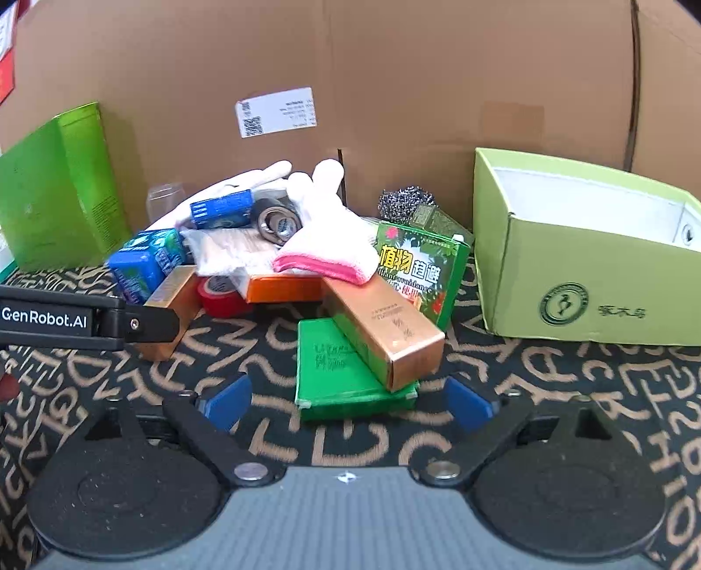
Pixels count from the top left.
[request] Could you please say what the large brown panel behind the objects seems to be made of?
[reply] Cardboard
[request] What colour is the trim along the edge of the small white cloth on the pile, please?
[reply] Pink
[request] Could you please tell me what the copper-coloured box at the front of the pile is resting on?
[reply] A flat green box
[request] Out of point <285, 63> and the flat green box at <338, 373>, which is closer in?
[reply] The flat green box at <338, 373>.
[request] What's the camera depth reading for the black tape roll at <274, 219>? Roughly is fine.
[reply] Approx. 241 millimeters.
